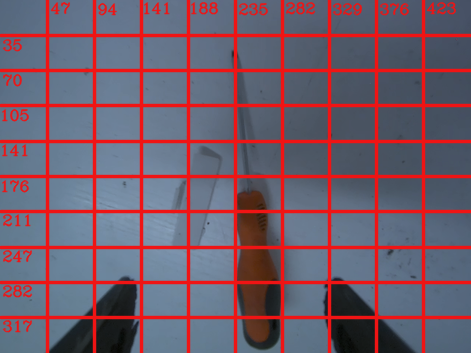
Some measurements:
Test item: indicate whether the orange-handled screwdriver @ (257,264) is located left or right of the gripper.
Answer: To reach the orange-handled screwdriver @ (257,264), the hand has to go right.
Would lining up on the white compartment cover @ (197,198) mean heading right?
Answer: no
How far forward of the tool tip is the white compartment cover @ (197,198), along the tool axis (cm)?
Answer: Only counting the approach direction, the white compartment cover @ (197,198) is forward of the fingertip plane by 6.3 centimetres.
